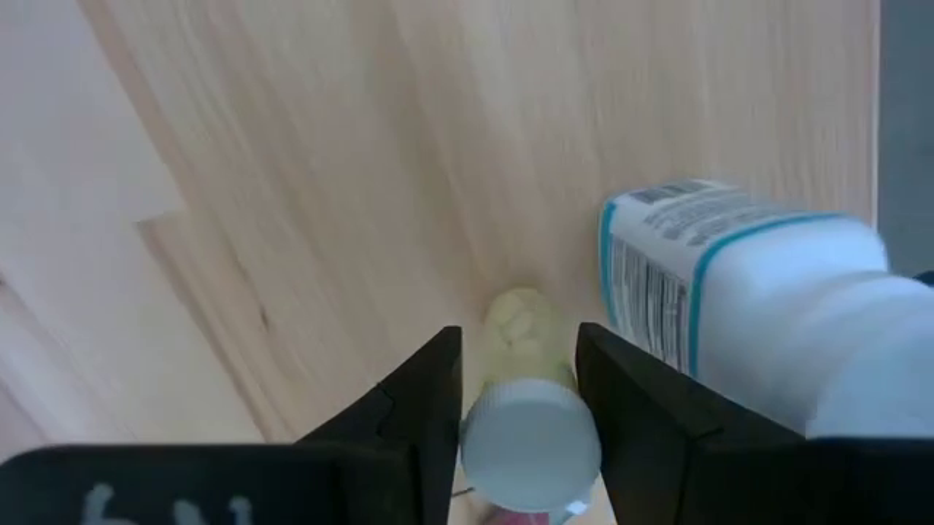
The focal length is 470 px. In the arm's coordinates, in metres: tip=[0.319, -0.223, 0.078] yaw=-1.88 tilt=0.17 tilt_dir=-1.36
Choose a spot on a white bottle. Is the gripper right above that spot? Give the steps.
White bottle: pixel (753, 293)
Where the gripper would land: (518, 345)
Gap right in the image ≈ 0.039 m
Gap up in the image ≈ 0.019 m
Image right, in the arm's axes = (cos(yaw), sin(yaw)) = (cos(-1.88), sin(-1.88)) = (-0.304, -0.953)
Image up, in the arm's axes = (-sin(yaw), cos(yaw)) = (0.953, -0.304)
Move = gap right * image right + gap up * image up = 0.039 * (-0.304, -0.953) + 0.019 * (0.953, -0.304) = (0.006, -0.043) m
Target = tip + move = (0.319, -0.223) + (0.006, -0.043) = (0.325, -0.266) m
Length of the move = sqrt(0.006^2 + (-0.043)^2) = 0.043 m
Lined up (within 0.02 m)? 0.043 >= 0.02, so no
